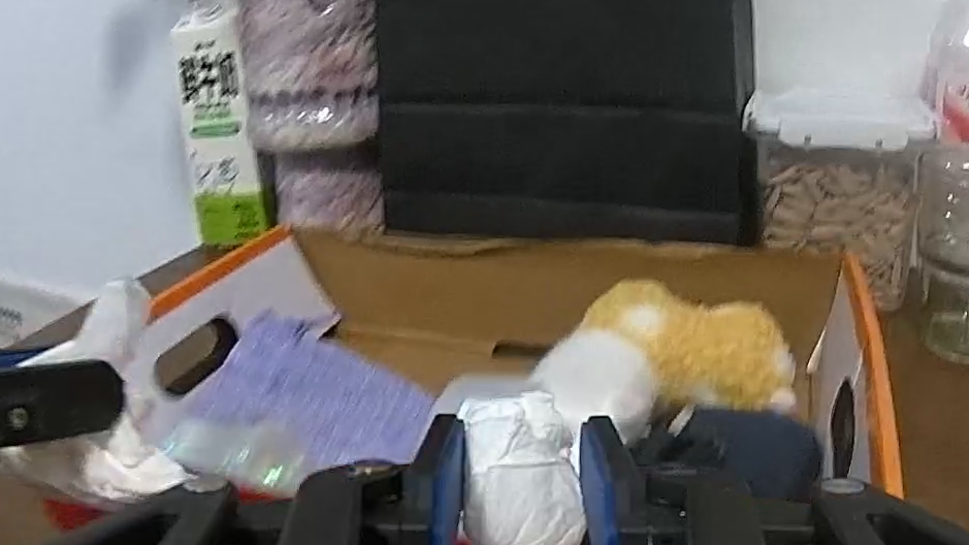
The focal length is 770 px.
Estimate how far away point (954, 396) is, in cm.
35.5
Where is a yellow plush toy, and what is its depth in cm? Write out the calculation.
Pixel: (713, 356)
Edge pixels: (581, 323), (794, 372)
Span in the image = √((794 − 581)² + (372 − 323)²) = 219 px
Real span ≈ 10.1 cm
Distance from the camera = focal length × real span / span in the image = 770 × 10.1 / 219 = 35.5 cm
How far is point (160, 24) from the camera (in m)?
0.76
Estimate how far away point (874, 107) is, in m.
0.45
